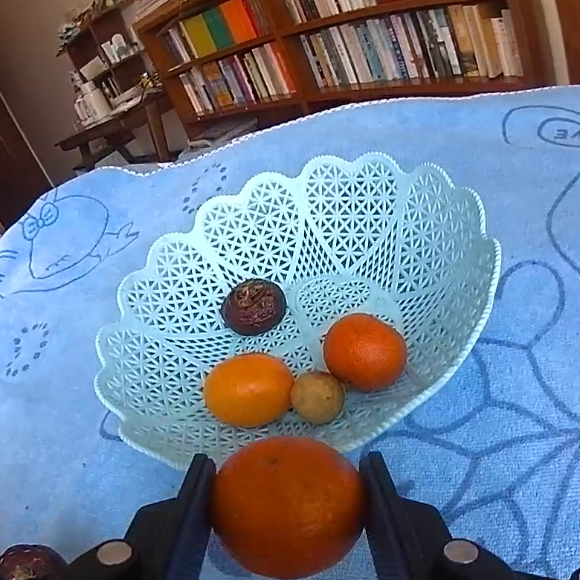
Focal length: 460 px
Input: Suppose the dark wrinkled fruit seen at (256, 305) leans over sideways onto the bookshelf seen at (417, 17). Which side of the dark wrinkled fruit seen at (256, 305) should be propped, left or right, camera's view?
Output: right
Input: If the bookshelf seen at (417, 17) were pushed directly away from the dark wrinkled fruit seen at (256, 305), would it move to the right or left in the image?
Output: right
